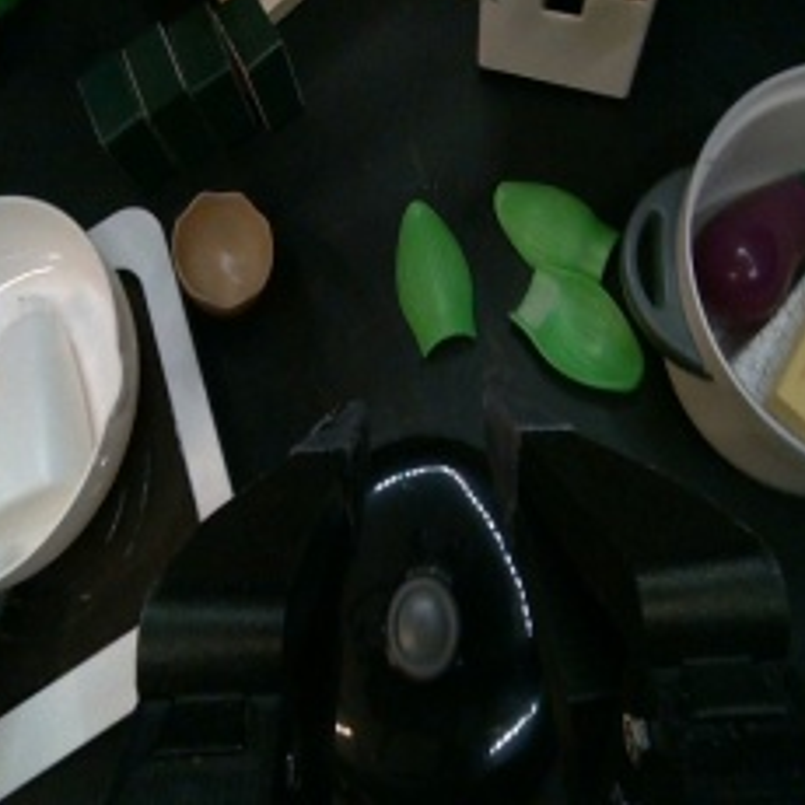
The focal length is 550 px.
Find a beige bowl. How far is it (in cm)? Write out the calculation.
Pixel: (222, 250)
Edge pixels: (173, 253), (271, 253)
Size in the image = 271 − 173 = 98 px
Actual size ≈ 4.4 cm
Distance = focal length × actual size ÷ size in the image = 550 × 4.4 ÷ 98 = 24.7 cm
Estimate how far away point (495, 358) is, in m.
0.248
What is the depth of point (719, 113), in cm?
26.9
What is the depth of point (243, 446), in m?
0.253
